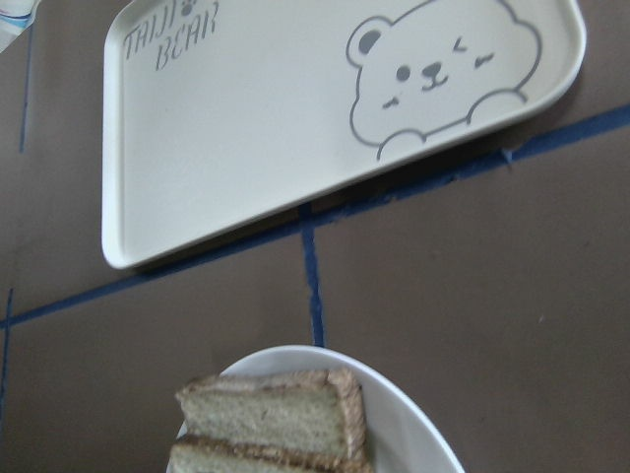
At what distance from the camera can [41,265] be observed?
474mm

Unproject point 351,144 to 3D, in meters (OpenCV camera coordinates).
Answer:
(0.023, -0.057, 0.288)

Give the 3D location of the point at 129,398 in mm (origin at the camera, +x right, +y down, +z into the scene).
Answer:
(-147, 129, 358)

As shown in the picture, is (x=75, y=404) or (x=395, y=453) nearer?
(x=395, y=453)

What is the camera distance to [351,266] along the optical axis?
272mm

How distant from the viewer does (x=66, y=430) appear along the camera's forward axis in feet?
1.298

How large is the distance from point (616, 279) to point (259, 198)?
8.50 inches

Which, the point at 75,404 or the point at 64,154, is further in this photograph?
the point at 64,154

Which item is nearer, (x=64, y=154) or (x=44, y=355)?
(x=44, y=355)

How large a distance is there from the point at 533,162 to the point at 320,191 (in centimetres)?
11.8

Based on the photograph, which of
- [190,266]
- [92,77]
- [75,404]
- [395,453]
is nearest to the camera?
[395,453]

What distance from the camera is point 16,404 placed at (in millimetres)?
449

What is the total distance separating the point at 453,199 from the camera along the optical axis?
0.806 ft

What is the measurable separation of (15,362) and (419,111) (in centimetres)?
46.8

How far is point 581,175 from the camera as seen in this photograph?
0.705 feet

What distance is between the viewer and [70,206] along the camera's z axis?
1.529ft

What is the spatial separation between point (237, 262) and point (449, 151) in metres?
0.162

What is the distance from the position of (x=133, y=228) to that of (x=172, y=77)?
14.1cm

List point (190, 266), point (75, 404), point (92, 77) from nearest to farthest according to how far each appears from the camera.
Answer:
point (190, 266) → point (75, 404) → point (92, 77)

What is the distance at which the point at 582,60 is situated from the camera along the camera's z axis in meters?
0.220

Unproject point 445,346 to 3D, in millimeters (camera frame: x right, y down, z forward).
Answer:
(66, 57, 233)

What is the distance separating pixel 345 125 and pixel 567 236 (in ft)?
0.480

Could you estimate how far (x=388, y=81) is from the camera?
0.926ft
